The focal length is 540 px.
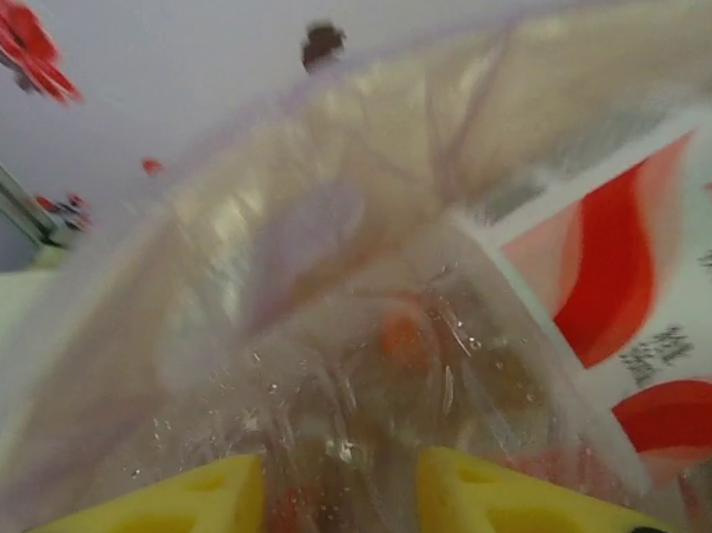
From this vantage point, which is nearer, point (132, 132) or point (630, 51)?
point (630, 51)

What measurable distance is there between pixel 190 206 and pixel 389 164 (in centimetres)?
6.9

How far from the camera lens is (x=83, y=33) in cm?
37.5

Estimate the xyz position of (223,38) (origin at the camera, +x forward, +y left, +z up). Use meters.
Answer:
(0.335, 0.083, 0.144)

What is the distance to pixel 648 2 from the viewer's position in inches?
6.28

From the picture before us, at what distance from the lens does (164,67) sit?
1.226 ft

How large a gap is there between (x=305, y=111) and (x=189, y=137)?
30.9 cm

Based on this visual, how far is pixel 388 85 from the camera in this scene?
0.526 feet

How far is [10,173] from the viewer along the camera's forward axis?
1.958 ft

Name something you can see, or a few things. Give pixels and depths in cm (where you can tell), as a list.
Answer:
- clear plastic bottle (360, 378)
- red-labelled bottle (629, 294)
- pink liner (284, 224): 15.2 cm

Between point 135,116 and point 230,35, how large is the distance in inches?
5.68

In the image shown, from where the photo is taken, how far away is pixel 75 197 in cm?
58.6

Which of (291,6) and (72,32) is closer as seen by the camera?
(291,6)

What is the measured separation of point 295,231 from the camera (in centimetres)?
15.6

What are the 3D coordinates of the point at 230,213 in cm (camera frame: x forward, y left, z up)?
(13.8, 3.2, 1.4)

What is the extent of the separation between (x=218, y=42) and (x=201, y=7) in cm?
2.3

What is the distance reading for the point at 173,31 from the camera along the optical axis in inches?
13.56

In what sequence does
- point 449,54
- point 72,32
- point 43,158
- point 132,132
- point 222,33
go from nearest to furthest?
point 449,54
point 222,33
point 72,32
point 132,132
point 43,158
